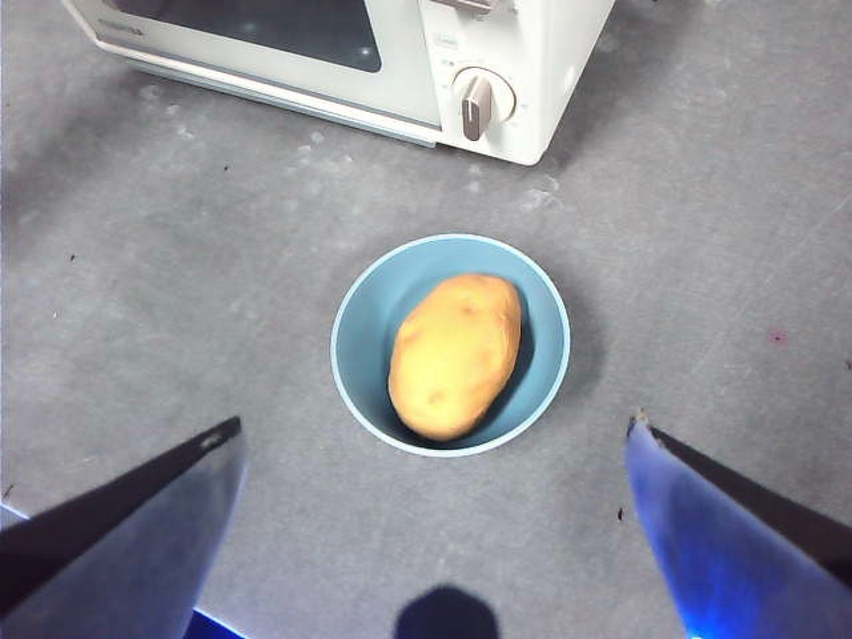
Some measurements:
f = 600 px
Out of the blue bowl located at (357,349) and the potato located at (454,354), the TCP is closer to the potato.
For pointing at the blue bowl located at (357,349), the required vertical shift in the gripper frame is down.
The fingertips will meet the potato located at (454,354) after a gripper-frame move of 0.9 cm right, 5.1 cm down and 15.3 cm forward.
